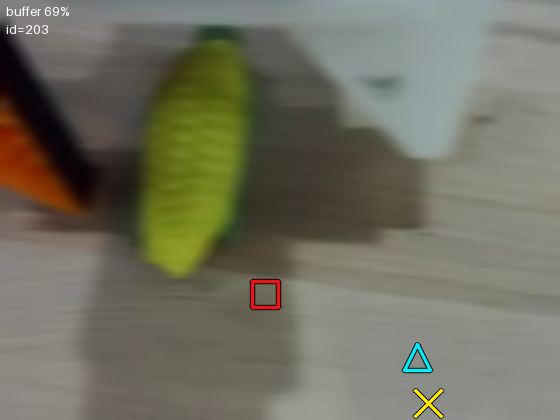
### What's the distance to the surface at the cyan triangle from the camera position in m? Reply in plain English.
That's 0.174 m.

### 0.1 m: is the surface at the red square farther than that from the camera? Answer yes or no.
Yes

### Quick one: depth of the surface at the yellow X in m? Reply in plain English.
I'd estimate 0.168 m.

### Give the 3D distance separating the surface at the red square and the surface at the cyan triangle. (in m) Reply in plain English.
Somewhere around 0.055 m.

